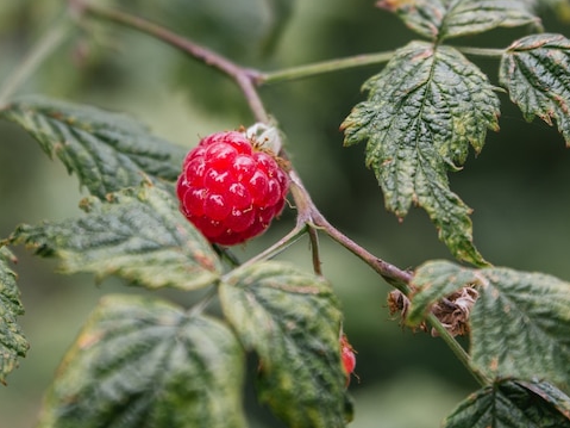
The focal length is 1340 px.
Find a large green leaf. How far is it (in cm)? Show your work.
Location: (425, 132)
Endpoints: (415, 42), (456, 256)
Apparent size = √((456 − 415)² + (256 − 42)²) = 218 px
Physical size ≈ 3.3 cm
Distance from the camera = focal length × physical size / apparent size = 1340 × 3.3 / 218 = 20.3 cm
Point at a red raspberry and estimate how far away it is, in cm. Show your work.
Location: (231, 187)
Endpoints: (205, 137), (255, 235)
Apparent size = √((255 − 205)² + (235 − 137)²) = 110 px
Physical size ≈ 1.7 cm
Distance from the camera = focal length × physical size / apparent size = 1340 × 1.7 / 110 = 20.7 cm
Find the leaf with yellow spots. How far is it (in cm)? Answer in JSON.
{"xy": [515, 323], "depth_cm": 18.6}
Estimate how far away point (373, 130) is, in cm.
20.2
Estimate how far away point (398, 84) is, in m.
0.208
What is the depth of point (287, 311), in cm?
17.8
